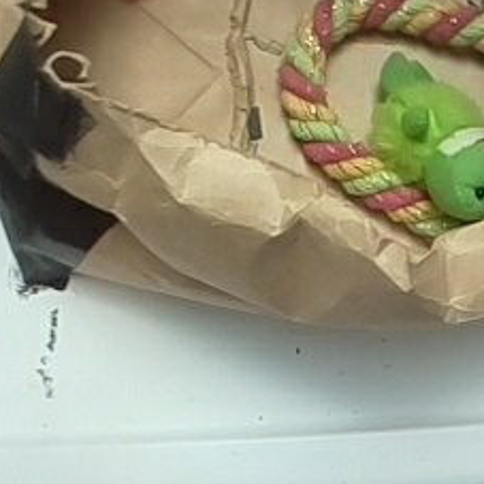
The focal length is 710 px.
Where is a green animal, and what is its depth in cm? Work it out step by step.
Position in the image: (429, 131)
Endpoints: (406, 182), (470, 100)
Size in pixels = sqrt((470 - 406)^2 + (182 - 100)^2) = 104 px
True size: about 4.5 cm
Distance from the camera = focal length * true size / size in pixels = 710 * 4.5 / 104 = 30.7 cm
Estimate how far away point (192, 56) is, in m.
0.297
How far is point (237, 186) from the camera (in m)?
0.187
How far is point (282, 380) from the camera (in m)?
0.286
